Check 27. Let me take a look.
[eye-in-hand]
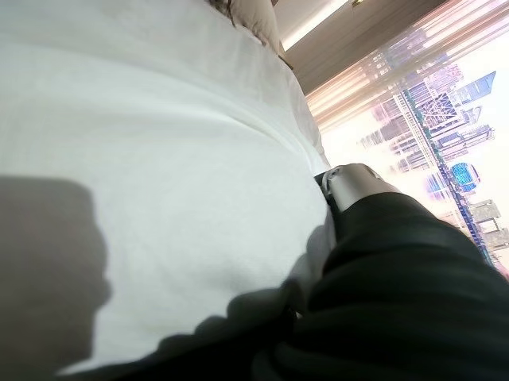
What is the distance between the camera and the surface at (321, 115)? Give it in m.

2.94 m

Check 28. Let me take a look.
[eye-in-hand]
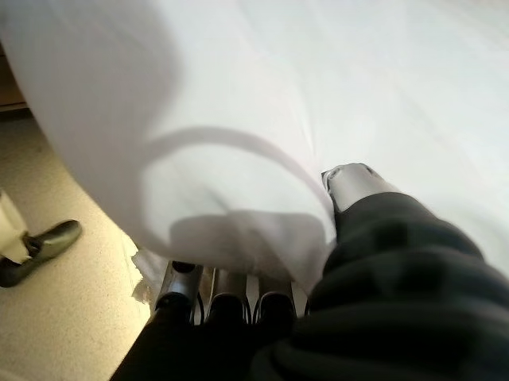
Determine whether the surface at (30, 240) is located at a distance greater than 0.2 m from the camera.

yes

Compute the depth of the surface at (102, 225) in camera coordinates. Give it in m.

0.60 m

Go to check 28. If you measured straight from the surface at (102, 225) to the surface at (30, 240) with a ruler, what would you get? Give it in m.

0.14 m

